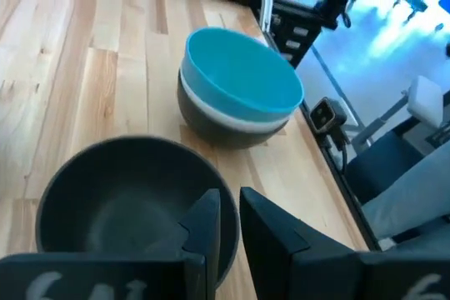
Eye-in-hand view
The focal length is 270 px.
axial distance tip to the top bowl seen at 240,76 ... 0.30 m
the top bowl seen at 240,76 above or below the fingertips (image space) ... Above
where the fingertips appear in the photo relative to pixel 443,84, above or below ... Below
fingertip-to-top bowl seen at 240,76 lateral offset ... Right 0.04 m
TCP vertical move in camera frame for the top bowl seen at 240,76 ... Up
